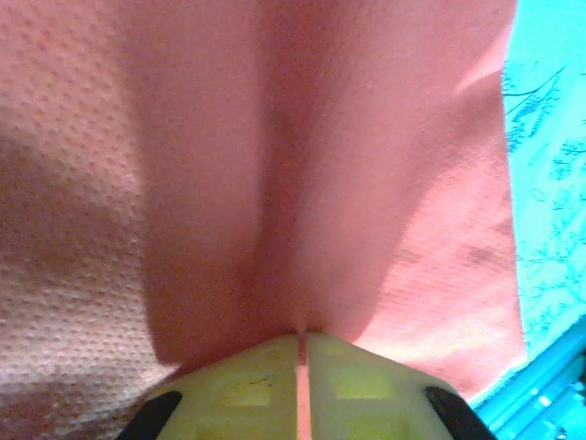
### If I wanted my jaws lined up with the t-shirt @ column 276, row 137, how far would I slide sideways (centimeters)?
Left: 0.6cm

### Along the approach vector, what's the offset from the TCP to the t-shirt @ column 276, row 137 (centimeters)?
0.7cm

### Point the gripper at the t-shirt @ column 276, row 137: going by the camera picture, up or down?
A) up
B) down
A) up

